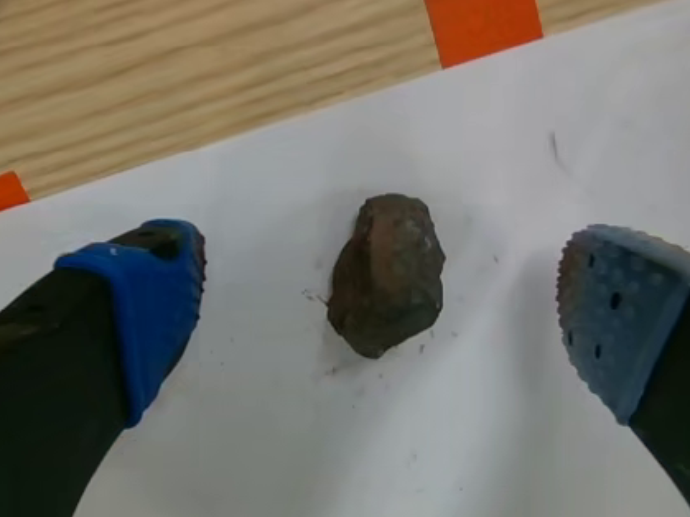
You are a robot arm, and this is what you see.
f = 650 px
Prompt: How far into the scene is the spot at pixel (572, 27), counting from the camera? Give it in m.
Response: 0.122

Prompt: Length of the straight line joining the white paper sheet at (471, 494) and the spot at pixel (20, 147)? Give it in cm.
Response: 11.6

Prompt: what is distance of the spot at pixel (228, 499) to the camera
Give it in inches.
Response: 5.3

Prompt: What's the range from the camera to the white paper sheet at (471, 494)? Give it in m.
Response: 0.142

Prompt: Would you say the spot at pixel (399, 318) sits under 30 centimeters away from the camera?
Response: yes

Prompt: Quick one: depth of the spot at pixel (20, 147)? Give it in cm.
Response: 11.6

